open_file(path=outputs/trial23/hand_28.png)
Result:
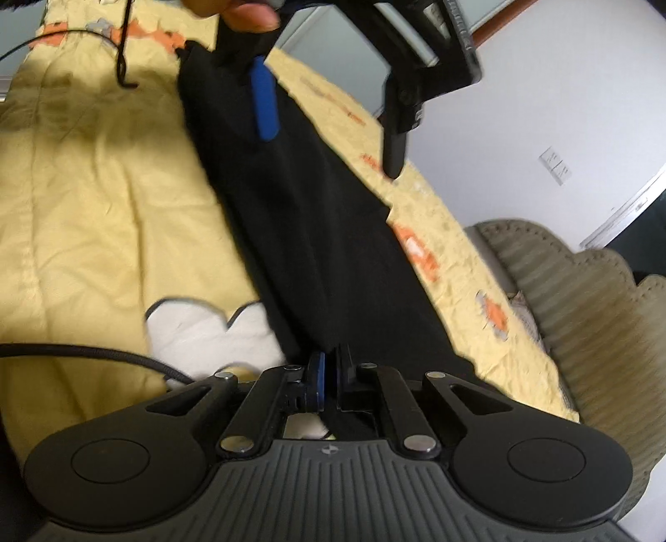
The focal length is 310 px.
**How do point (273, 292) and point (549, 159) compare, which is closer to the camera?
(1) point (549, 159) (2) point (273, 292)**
2

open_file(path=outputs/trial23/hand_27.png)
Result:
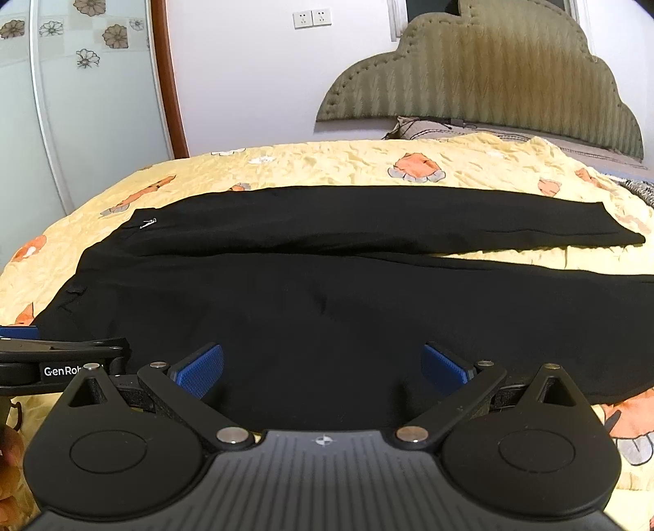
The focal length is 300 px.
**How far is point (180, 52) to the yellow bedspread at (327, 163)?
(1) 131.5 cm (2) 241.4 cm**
1

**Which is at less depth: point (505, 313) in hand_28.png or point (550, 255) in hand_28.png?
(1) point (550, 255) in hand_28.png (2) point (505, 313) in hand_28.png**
2

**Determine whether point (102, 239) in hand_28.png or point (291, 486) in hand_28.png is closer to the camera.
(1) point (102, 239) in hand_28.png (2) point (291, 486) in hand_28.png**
2

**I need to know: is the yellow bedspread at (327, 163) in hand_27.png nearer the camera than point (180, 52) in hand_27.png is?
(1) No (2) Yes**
2

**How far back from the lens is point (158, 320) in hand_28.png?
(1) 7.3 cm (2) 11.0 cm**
2

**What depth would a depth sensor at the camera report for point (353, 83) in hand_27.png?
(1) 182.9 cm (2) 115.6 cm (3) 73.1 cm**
2

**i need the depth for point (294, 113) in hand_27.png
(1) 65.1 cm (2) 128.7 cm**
2

